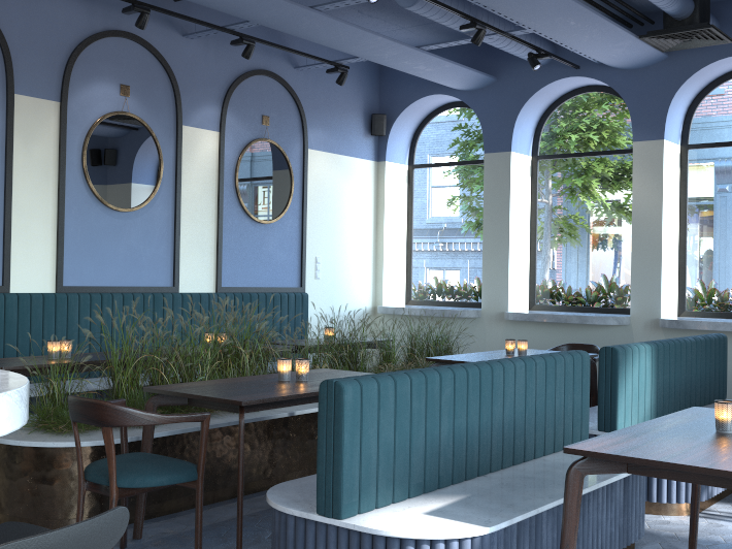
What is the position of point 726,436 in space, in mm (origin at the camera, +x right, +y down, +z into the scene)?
(1358, 609, 3537)

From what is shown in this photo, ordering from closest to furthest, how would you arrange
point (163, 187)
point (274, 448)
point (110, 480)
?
point (110, 480)
point (274, 448)
point (163, 187)

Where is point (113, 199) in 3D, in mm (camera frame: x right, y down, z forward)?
(-2136, -634, 7643)

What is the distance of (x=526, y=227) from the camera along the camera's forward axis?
32.9 feet

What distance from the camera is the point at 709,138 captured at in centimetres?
902

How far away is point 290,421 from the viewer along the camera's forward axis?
227 inches

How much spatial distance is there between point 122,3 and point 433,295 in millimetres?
4973

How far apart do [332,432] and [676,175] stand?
6747 millimetres

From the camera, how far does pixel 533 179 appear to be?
1008 cm

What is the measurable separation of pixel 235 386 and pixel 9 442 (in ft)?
3.81

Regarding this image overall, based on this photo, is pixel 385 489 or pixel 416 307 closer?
pixel 385 489

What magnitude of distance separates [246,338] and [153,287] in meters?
2.21

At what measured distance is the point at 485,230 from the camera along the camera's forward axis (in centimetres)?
988

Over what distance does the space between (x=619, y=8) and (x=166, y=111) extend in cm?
419

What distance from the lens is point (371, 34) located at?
26.3 ft

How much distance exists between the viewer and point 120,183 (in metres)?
7.69

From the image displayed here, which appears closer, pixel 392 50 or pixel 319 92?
pixel 392 50

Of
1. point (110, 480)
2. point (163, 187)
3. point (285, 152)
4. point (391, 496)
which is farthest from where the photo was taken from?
point (285, 152)

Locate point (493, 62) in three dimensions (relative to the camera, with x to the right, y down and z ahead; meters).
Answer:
(1.36, -2.27, 9.85)

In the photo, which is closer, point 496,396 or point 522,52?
point 496,396

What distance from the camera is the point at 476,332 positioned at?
32.6ft

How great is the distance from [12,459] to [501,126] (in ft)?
21.8

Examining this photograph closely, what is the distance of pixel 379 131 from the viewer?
10527mm
